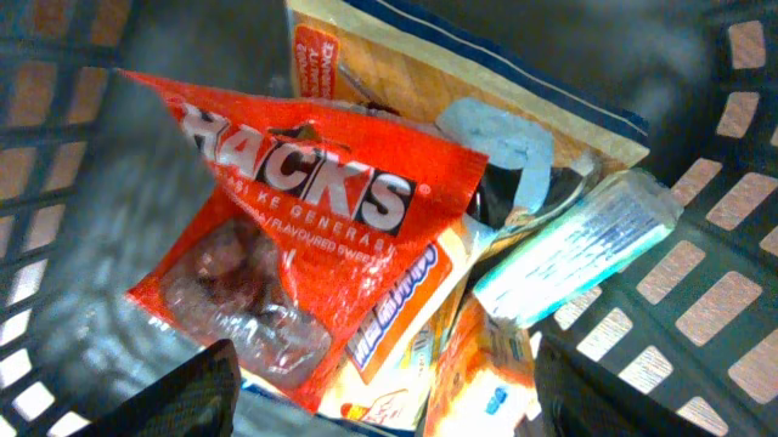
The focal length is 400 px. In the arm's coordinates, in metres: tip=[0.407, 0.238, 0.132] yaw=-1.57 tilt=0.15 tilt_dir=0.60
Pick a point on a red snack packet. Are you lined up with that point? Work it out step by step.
Red snack packet: pixel (353, 186)
Spot straight below the gripper: (399, 272)
Error right in the image ≈ -0.016 m
Error up in the image ≈ 0.029 m
Image right, in the arm's axes = (cos(yaw), sin(yaw)) = (cos(-1.57), sin(-1.57)) = (0.001, -1.000)
Image up, in the arm's axes = (-sin(yaw), cos(yaw)) = (1.000, 0.001)
Move = error right * image right + error up * image up = -0.016 * (0.001, -1.000) + 0.029 * (1.000, 0.001) = (0.029, 0.016) m
Target = tip + move = (0.407, 0.238) + (0.029, 0.016) = (0.436, 0.254) m
Length of the move = sqrt(0.029^2 + 0.016^2) = 0.033 m
Lined up (within 0.02 m)? 0.033 >= 0.02, so no
